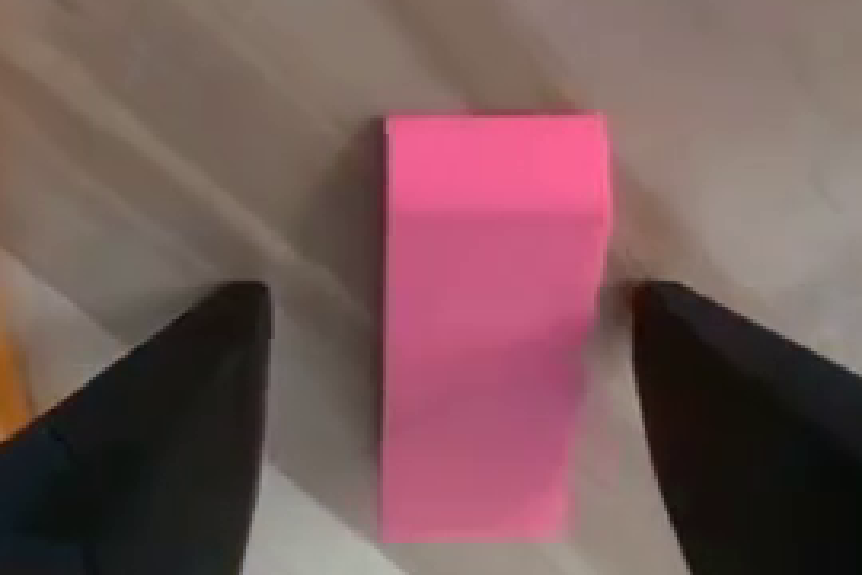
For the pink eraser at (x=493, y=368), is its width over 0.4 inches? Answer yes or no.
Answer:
yes
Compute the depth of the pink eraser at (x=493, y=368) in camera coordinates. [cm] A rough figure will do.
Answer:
It's 11 centimeters away.
